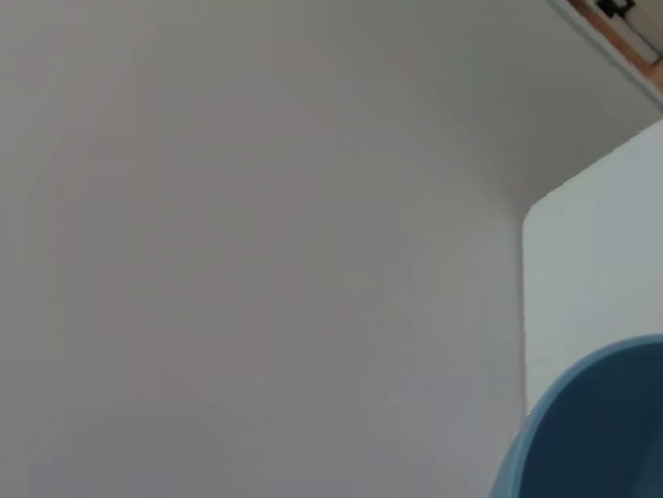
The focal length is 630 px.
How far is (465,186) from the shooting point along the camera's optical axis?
639mm

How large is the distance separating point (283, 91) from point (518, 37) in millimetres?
525

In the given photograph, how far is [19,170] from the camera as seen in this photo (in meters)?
0.357

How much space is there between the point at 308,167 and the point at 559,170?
0.418 meters

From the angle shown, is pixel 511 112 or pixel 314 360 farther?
pixel 511 112

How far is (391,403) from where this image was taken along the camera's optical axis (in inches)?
17.40

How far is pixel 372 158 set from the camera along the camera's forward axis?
56.6 cm

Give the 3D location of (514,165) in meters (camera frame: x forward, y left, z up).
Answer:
(0.726, -0.217, 0.099)

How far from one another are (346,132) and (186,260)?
0.737 feet

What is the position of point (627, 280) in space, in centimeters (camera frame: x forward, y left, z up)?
(50.5, -23.9, -2.3)

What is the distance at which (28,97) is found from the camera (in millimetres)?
381

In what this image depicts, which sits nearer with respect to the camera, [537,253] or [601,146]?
[537,253]

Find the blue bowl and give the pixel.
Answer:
(597,425)

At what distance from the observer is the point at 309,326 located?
16.95 inches

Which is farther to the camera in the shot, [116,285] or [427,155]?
[427,155]

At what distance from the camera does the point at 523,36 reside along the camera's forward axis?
0.931 meters

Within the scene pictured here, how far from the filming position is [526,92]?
84.1 centimetres

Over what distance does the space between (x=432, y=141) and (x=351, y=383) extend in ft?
1.009
